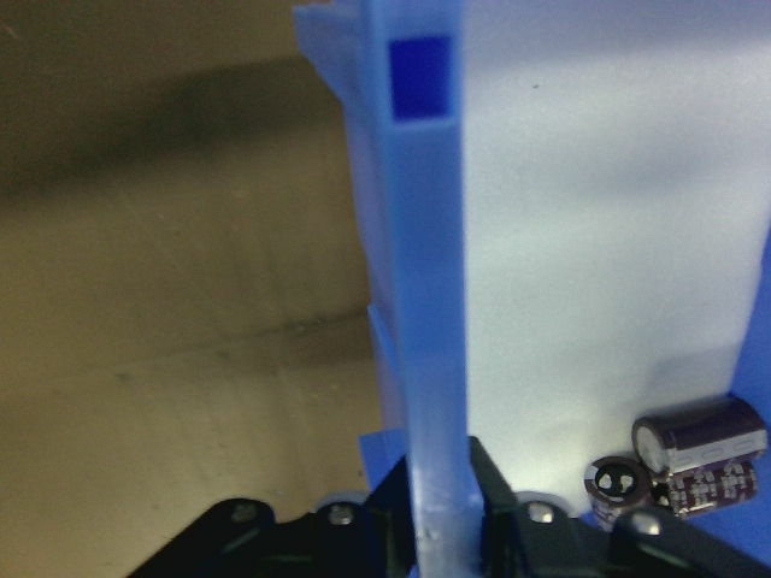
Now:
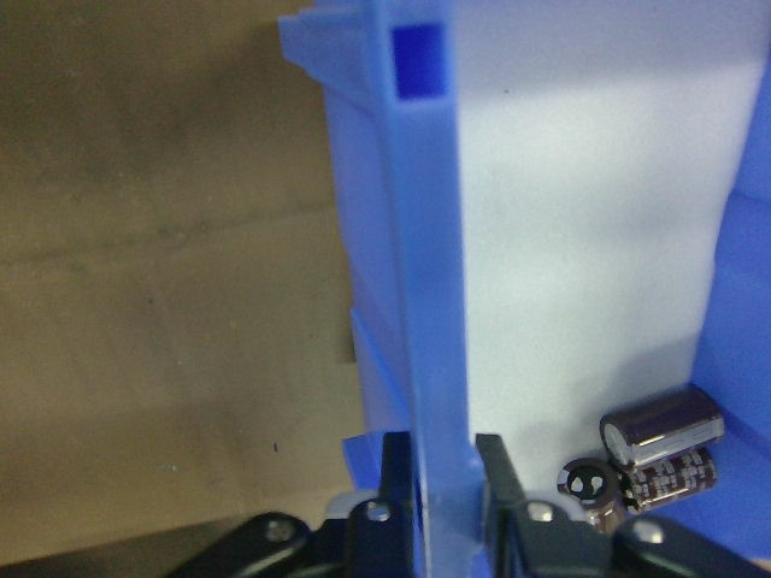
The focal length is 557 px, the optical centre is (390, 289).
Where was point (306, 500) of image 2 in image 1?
hidden
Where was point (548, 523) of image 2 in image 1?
on the gripper
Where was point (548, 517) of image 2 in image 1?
on the gripper
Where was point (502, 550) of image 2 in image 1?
on the gripper
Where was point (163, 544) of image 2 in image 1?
hidden
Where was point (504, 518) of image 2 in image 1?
on the gripper
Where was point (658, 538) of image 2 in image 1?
on the gripper
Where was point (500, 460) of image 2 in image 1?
on the gripper
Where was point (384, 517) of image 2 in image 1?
on the gripper
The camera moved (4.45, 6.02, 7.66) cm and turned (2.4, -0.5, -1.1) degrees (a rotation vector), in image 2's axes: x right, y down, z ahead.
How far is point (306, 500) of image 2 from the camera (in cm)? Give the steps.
Same point in image 1: hidden, so can't triangulate
Depth by eye ~ 33.5 cm
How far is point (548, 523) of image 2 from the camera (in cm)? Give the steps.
Same point in image 1: it moves with the camera, so can't triangulate
Depth by eye ~ 10.6 cm
